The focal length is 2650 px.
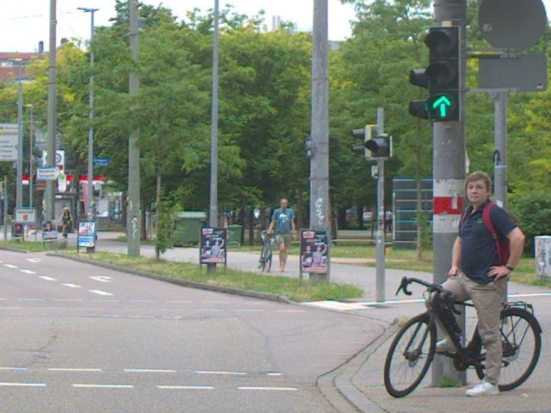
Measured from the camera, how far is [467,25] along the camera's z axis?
2924 inches

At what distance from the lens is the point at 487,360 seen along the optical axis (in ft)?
71.4

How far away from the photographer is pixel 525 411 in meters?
18.6

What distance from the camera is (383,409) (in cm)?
1925

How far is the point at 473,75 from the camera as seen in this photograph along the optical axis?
76515mm
